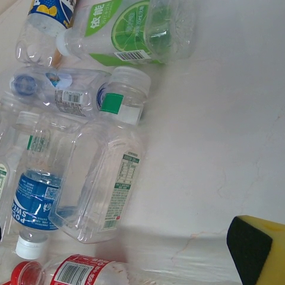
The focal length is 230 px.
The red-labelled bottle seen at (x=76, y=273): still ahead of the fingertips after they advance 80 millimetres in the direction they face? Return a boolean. False
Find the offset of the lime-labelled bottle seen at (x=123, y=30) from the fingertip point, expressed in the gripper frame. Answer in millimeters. Right: 9 millimetres / up: 69 millimetres / forward: 169 millimetres.
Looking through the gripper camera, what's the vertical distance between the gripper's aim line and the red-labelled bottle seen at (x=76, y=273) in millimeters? Down: 115 millimetres.
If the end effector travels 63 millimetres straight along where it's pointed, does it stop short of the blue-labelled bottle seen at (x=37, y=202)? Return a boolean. True
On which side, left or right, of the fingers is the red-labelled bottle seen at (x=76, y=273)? Left.
